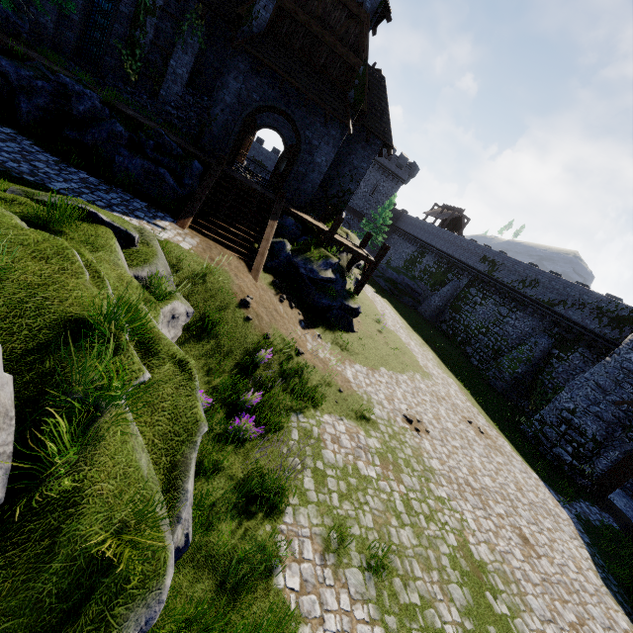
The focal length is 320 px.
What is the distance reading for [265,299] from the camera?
11625mm

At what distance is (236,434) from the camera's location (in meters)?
7.32

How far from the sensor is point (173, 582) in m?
4.50

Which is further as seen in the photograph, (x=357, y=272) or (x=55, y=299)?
(x=357, y=272)

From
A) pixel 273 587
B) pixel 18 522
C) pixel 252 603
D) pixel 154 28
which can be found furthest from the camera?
pixel 154 28

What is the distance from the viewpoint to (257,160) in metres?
50.4

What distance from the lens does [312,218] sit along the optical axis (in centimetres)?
1789

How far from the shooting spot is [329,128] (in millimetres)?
16219

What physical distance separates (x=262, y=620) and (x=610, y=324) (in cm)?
2778

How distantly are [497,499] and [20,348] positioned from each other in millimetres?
13717

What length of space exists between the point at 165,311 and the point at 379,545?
6764 mm

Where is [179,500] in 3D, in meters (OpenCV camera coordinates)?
(-1.93, 2.60, 4.47)

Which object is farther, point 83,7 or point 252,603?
point 83,7

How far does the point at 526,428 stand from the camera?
814 inches

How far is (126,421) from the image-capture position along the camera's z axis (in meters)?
3.79

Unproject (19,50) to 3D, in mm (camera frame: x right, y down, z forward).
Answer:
(-10322, -9223, 10992)

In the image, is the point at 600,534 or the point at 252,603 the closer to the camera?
the point at 252,603

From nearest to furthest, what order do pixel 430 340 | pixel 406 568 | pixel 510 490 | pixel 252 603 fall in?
pixel 252 603
pixel 406 568
pixel 510 490
pixel 430 340

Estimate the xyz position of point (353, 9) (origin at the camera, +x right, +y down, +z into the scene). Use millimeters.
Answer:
(1672, -13842, 14266)

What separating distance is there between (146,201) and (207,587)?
456 inches

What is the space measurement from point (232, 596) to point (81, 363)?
405 centimetres

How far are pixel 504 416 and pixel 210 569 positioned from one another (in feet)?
72.6

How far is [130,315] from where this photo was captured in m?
4.23
